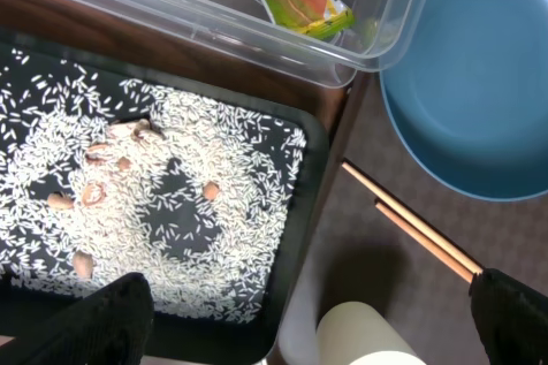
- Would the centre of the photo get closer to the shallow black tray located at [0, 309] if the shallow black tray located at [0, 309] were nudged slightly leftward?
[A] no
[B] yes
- A
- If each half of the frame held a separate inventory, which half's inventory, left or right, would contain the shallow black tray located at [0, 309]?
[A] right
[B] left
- B
